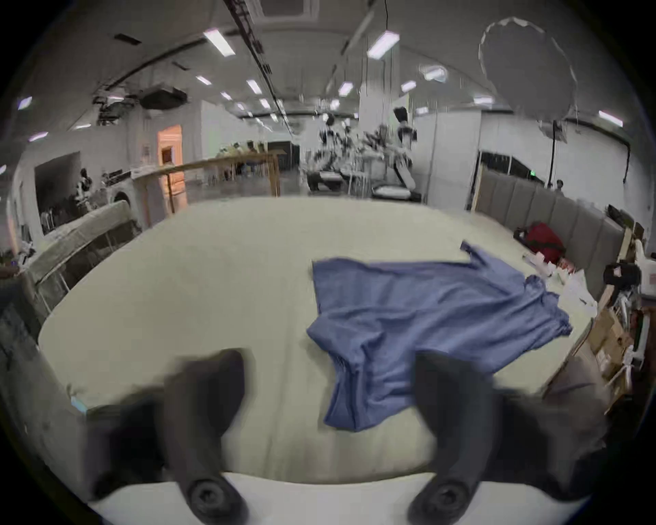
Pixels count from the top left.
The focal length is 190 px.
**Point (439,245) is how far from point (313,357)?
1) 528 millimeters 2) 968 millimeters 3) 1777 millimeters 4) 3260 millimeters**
1

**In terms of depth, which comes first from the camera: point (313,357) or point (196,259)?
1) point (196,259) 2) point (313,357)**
2

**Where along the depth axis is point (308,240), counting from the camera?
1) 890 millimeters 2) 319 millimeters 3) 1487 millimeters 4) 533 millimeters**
4

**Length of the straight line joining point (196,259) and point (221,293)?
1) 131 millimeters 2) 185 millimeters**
2

